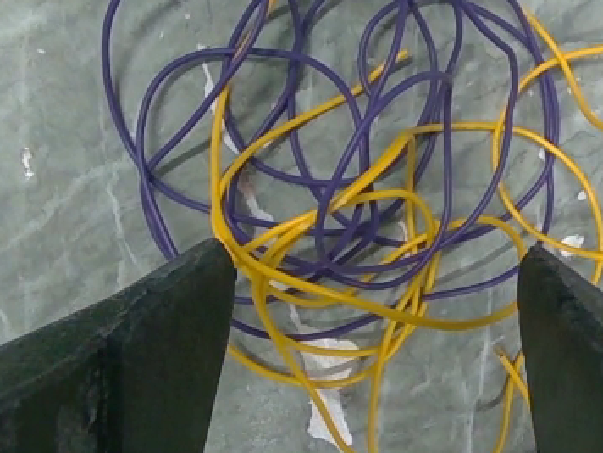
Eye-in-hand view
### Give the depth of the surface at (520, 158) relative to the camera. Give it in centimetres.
20.8 centimetres

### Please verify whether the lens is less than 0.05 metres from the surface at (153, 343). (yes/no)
No

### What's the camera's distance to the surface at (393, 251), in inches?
8.0 inches

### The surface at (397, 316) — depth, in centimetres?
20.2 centimetres

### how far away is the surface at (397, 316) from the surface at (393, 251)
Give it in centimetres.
1.8 centimetres

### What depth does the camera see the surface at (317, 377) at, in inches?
8.2 inches

